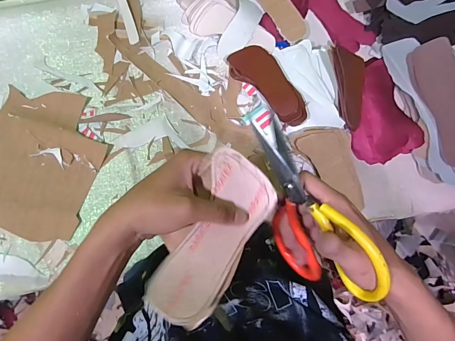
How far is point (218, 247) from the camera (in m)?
0.270
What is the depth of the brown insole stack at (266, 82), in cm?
66.7
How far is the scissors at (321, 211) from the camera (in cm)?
32.0
